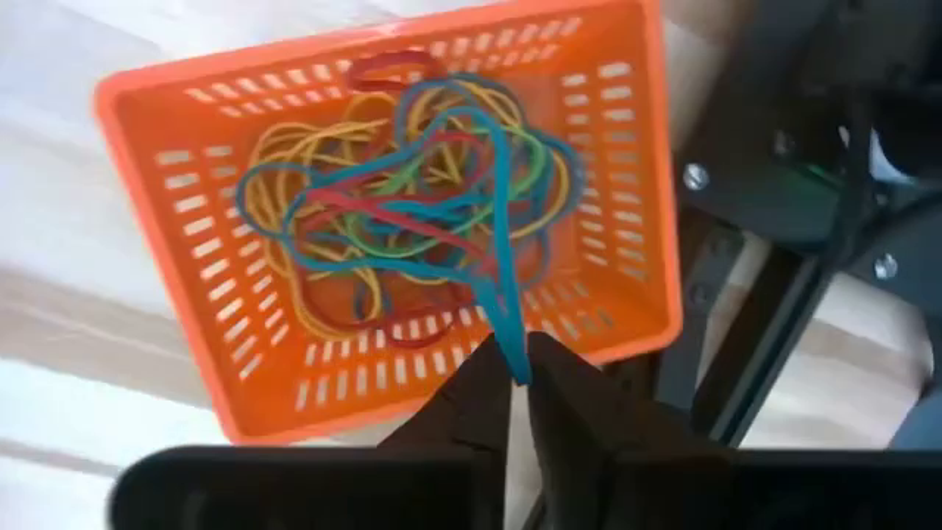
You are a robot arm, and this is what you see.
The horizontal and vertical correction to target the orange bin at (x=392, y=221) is 39 millimeters left and 11 millimeters up.
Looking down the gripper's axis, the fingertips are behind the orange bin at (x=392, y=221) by 69 millimeters.
